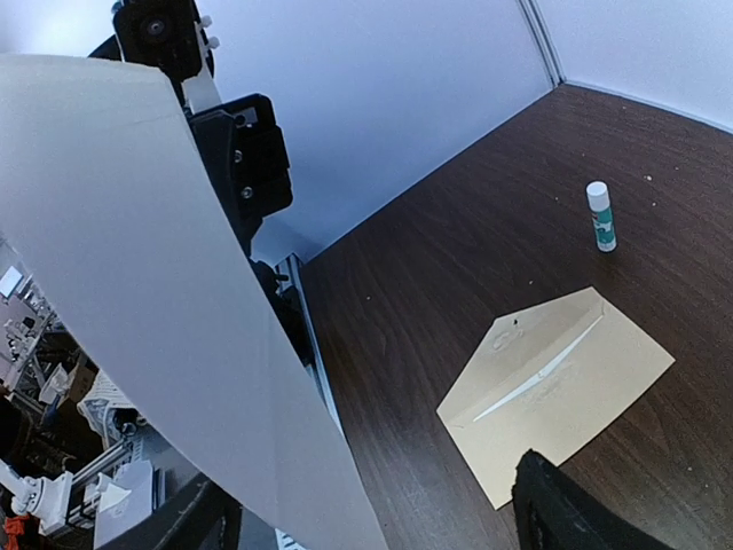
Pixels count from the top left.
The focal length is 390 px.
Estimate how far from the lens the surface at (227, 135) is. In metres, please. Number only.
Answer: 0.162
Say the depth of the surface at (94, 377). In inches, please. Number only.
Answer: 97.1
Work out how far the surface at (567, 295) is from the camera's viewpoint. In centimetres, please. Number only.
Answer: 38.2
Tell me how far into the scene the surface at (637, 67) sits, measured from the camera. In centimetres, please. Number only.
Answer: 51.7
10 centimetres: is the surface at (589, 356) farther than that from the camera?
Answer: Yes
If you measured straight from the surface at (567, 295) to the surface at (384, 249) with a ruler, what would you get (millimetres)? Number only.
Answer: 334
